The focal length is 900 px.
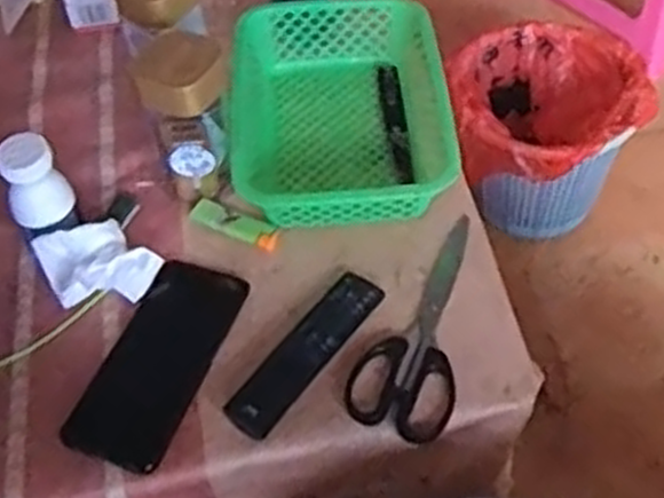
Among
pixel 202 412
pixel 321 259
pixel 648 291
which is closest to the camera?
pixel 202 412

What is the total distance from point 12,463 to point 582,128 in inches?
33.88

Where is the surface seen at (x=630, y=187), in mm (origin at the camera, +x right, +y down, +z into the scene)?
(448, -95, 1345)

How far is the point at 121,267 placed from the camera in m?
0.705

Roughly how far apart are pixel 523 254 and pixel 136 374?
27.83 inches

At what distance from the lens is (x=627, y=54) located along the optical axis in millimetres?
1143

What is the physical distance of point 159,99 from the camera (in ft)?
2.193

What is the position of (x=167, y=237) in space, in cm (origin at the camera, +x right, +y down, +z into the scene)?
(-13.7, -1.1, 75.5)

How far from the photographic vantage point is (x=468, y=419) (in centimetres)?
65.1

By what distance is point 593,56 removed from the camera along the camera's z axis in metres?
1.159

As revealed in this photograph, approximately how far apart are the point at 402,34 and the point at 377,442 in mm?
387

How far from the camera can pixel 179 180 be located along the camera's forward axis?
764mm

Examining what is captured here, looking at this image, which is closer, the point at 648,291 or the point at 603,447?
the point at 603,447

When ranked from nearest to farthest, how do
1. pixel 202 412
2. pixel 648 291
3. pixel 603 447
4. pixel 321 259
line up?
pixel 202 412, pixel 321 259, pixel 603 447, pixel 648 291

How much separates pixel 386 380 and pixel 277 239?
0.505 feet

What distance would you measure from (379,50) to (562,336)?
0.505 metres

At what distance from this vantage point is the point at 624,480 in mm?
1044

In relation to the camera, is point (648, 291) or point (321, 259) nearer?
point (321, 259)

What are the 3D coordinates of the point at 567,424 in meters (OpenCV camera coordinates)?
(0.279, 0.203, 1.101)

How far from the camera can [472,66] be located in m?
1.181

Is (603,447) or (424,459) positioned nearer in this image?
(424,459)

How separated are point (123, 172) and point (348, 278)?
234mm

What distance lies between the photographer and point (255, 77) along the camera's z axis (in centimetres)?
84.0
